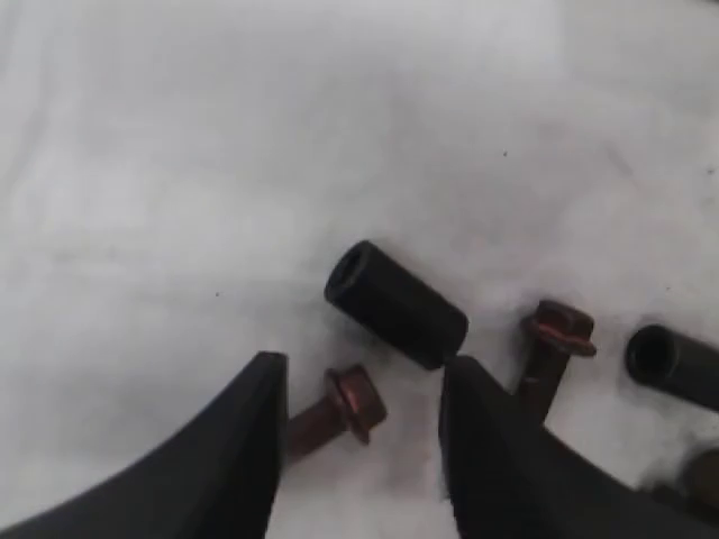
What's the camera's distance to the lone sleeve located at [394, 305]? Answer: around 0.140 metres
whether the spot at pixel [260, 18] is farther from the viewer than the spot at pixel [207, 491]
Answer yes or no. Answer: yes
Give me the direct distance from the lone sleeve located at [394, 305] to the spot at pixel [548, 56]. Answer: around 0.081 metres
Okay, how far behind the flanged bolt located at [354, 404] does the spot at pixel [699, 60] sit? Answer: around 0.028 metres
